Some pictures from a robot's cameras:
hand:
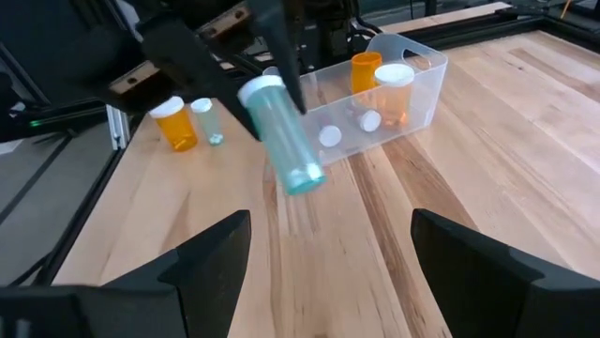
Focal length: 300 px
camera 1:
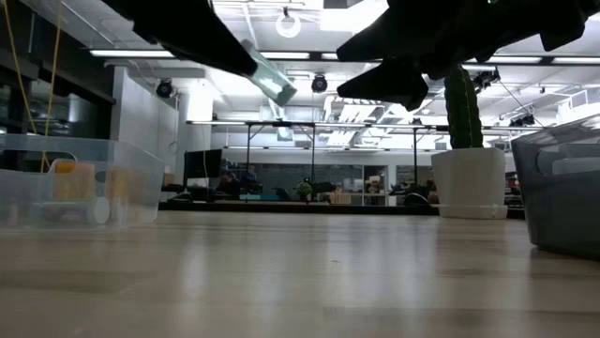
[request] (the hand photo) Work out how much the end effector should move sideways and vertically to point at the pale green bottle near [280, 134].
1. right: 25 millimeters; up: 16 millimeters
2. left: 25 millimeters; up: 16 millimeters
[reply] 2
